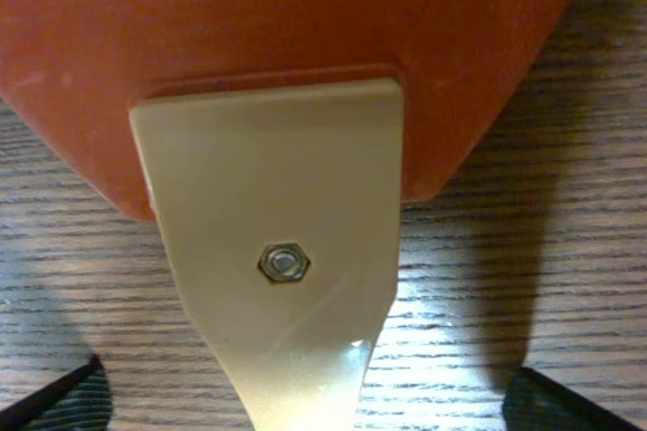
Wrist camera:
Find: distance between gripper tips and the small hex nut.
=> My estimate: 1.8 inches.
